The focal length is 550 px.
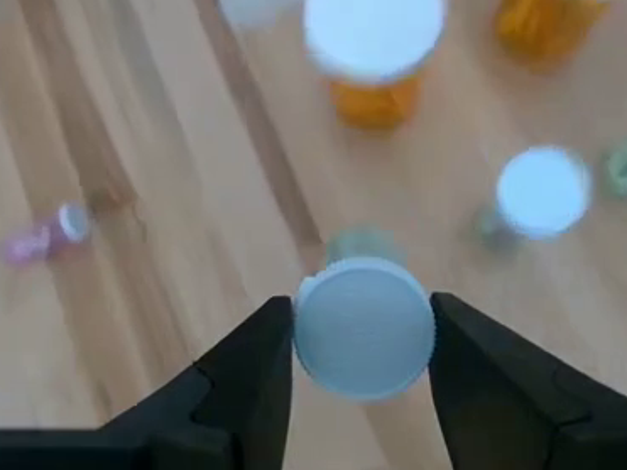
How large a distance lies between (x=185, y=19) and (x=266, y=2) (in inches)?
7.61

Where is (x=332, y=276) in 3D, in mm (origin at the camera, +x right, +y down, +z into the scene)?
(3, 7, 100)

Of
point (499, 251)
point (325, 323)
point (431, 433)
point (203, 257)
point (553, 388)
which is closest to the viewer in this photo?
point (553, 388)

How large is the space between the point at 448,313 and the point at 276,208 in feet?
0.975

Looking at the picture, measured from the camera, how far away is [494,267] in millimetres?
219

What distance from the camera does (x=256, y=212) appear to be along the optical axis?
0.387m

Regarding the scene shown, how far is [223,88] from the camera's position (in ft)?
1.318

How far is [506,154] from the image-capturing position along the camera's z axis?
0.737 feet

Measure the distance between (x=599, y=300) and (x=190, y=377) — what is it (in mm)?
190

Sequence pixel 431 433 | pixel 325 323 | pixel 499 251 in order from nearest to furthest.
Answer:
pixel 325 323 < pixel 499 251 < pixel 431 433

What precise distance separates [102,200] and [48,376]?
5.20 inches

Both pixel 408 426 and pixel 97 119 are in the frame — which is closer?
pixel 408 426

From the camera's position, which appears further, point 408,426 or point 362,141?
point 408,426

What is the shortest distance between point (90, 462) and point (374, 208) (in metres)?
0.200

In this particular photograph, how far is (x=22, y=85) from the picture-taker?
42.3 centimetres

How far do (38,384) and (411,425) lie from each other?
26.4cm

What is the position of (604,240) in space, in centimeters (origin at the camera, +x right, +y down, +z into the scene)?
(11.4, 0.2, 21.5)

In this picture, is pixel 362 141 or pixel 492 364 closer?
pixel 492 364

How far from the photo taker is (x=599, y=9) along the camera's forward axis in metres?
0.192

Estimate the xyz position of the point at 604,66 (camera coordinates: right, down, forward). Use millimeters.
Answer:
(120, -69, 224)

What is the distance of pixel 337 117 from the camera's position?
233mm

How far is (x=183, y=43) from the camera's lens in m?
0.410

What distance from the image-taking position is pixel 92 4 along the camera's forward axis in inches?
16.72
